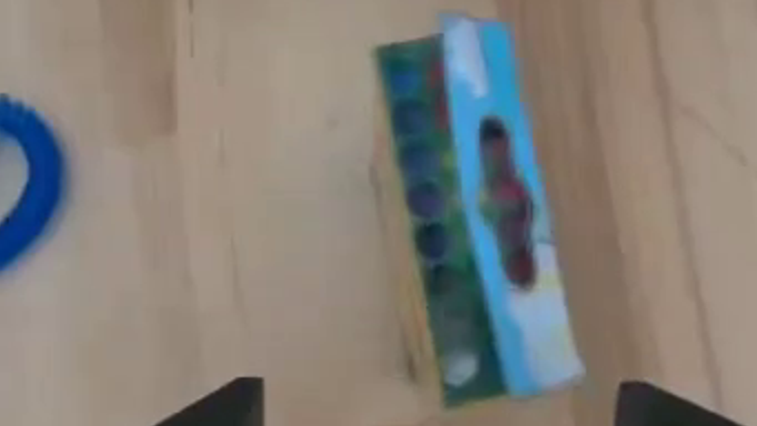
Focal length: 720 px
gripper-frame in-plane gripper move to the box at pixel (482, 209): Right: 0.3 inches, up: 0.9 inches
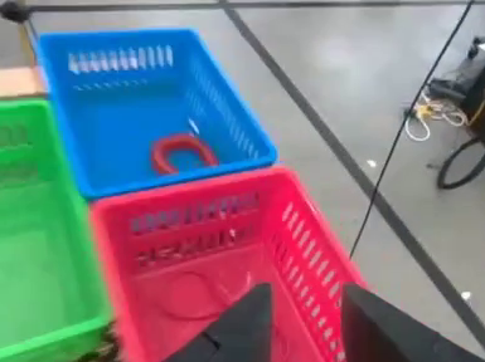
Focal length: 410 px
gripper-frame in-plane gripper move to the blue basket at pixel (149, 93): Left: 4.4 inches, up: 1.7 inches
